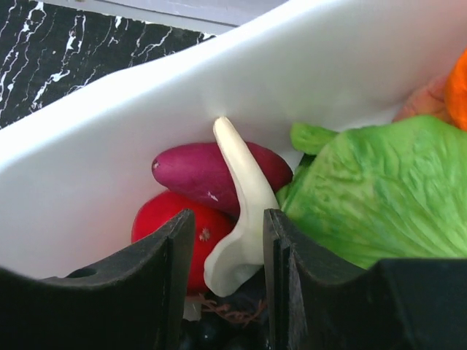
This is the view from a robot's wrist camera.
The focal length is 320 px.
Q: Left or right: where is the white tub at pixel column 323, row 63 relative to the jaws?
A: right
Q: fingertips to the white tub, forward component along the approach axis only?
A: 5.2 cm
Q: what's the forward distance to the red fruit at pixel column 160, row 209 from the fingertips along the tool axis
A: 2.6 cm
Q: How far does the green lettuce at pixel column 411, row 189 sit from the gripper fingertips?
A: 7.9 cm
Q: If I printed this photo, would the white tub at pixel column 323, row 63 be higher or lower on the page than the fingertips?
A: higher
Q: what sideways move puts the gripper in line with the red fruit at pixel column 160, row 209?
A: left by 4.3 cm
